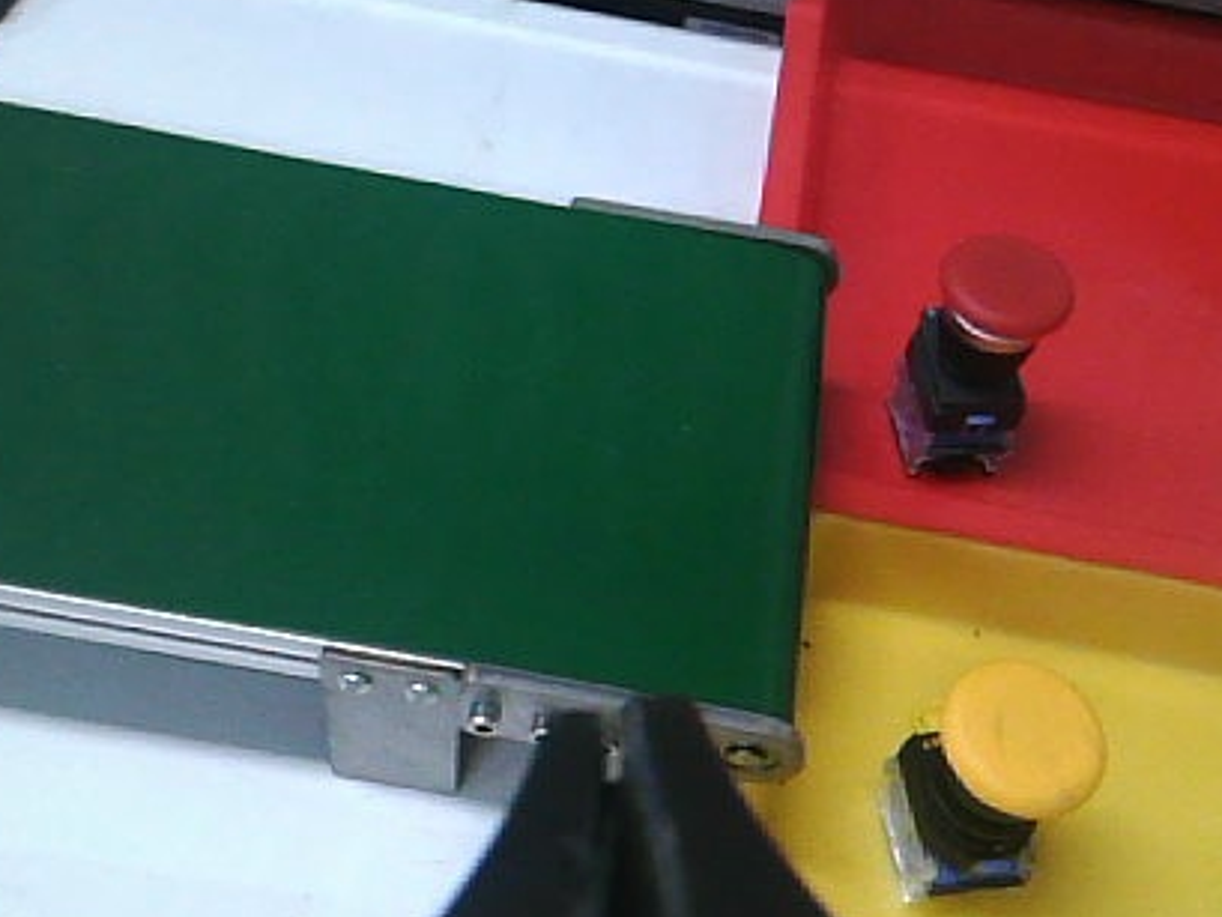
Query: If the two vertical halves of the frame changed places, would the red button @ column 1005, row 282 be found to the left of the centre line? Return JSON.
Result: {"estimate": "yes"}
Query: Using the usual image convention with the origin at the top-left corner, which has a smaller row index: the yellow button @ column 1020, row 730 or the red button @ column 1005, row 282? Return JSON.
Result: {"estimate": "the red button"}
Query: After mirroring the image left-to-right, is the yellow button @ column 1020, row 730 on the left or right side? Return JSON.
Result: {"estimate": "left"}
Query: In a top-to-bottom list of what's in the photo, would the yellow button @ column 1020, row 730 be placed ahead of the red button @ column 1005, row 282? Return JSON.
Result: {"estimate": "no"}
